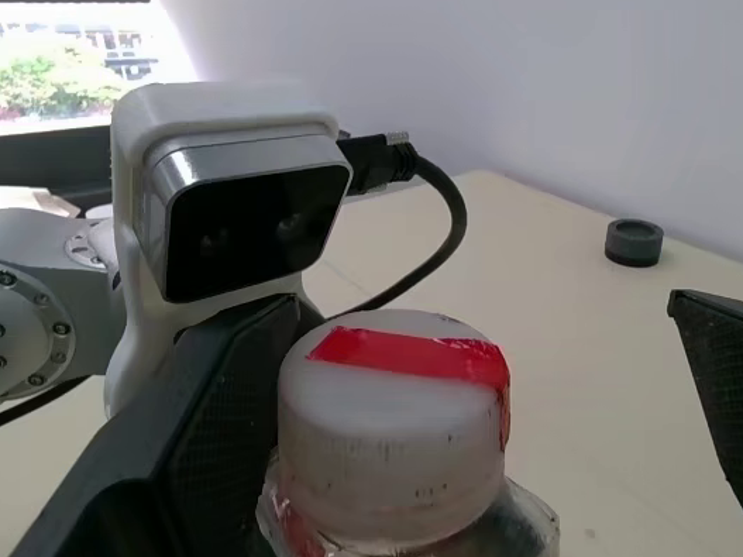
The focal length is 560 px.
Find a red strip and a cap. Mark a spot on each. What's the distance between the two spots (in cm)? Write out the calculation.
Red strip: at (470, 360), depth: about 9.2 cm
Cap: at (395, 399), depth: about 8.5 cm
Gap in the image plane: about 1.3 cm
Depth gap = 9.2 - 8.5 = 0.7 cm
Straight-line distance = sqrt(gap in the image plane^2 + depth gap^2) = sqrt(1.3^2 + 0.7^2) = 1.5 cm
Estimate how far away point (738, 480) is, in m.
0.08
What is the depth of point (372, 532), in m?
0.09
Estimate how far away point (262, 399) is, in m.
0.08
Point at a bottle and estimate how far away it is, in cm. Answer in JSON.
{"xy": [388, 498], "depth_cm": 8.3}
